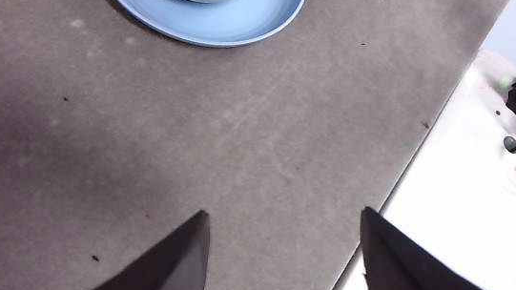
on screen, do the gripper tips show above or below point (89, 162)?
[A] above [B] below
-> [B] below
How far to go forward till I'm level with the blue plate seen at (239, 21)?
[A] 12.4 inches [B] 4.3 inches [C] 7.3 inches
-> [A] 12.4 inches
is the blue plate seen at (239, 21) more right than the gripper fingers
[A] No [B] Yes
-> [A] No
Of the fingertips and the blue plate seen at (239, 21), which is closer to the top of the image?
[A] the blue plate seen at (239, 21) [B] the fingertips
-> [A] the blue plate seen at (239, 21)
